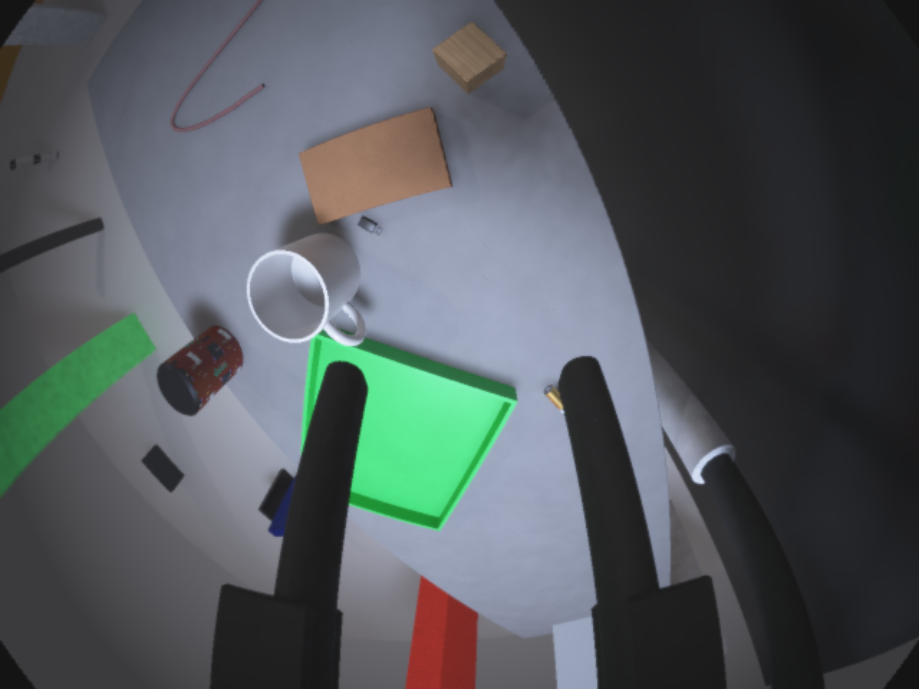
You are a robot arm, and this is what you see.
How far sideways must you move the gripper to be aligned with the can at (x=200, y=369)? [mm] 297mm left.
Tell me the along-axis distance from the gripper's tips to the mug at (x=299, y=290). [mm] Approximately 216mm.
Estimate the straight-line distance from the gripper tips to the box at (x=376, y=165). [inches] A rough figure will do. Approximately 10in.
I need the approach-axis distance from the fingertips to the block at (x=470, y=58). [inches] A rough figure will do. Approximately 9in.
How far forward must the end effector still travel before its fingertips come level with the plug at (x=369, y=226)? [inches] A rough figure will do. Approximately 9in.
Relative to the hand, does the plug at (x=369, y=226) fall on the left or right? Left.
